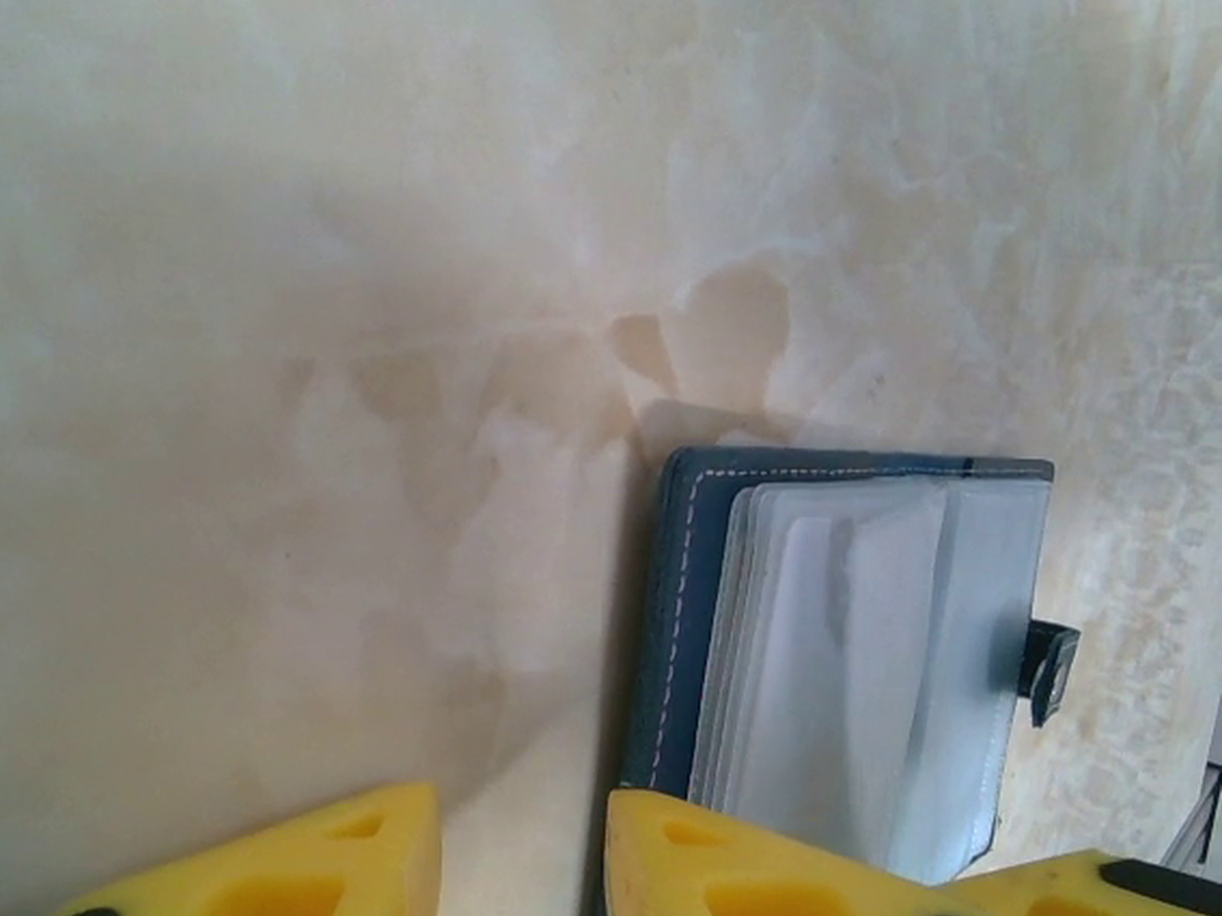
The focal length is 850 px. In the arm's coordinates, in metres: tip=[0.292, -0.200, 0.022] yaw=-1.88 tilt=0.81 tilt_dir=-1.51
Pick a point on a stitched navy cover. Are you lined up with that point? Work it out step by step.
Stitched navy cover: at (673, 619)
Where the gripper would land if it went straight down: (469, 796)
Gap right in the picture ≈ 0.029 m
Gap up in the picture ≈ 0.018 m
Picture right, in the arm's axes = (cos(yaw), sin(yaw)) = (cos(-1.88), sin(-1.88)) = (-0.304, -0.953)
Picture up, in the arm's axes = (-sin(yaw), cos(yaw)) = (0.953, -0.304)
Move = gap right × picture right + gap up × picture up = 0.029 × (-0.304, -0.953) + 0.018 × (0.953, -0.304) = (0.008, -0.033) m
New position = tip + move = (0.292, -0.200) + (0.008, -0.033) = (0.300, -0.233) m
Length of the move = √(0.008² + (-0.033)²) = 0.034 m
Lined up (within 0.02 m)? 0.034 ≥ 0.02, so no
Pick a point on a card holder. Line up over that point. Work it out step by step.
Card holder: at (856, 662)
Where the gripper would land if it went straight down: (469, 796)
Gap right in the picture ≈ 0.072 m
Gap up in the picture ≈ 0.002 m
Picture right, in the arm's axes = (cos(yaw), sin(yaw)) = (cos(-1.88), sin(-1.88)) = (-0.304, -0.953)
Picture up, in the arm's axes = (-sin(yaw), cos(yaw)) = (0.953, -0.304)
Move = gap right × picture right + gap up × picture up = 0.072 × (-0.304, -0.953) + 0.002 × (0.953, -0.304) = (-0.020, -0.069) m
New position = tip + move = (0.292, -0.200) + (-0.020, -0.069) = (0.272, -0.269) m
Length of the move = √((-0.020)² + (-0.069)²) = 0.072 m
Lined up before moving (within 0.02 m)? 0.072 ≥ 0.02, so no
